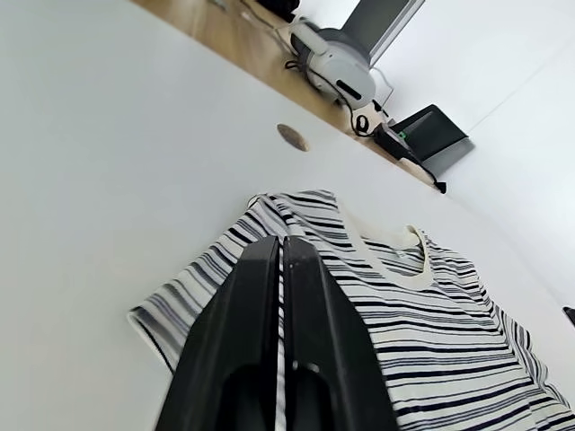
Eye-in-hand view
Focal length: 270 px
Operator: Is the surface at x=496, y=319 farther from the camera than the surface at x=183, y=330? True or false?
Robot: True.
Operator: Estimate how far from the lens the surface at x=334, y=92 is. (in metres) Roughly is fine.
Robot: 0.58 metres.
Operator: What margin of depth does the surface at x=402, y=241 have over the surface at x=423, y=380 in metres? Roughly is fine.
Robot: 0.14 metres.
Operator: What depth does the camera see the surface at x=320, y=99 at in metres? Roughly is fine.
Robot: 0.54 metres.
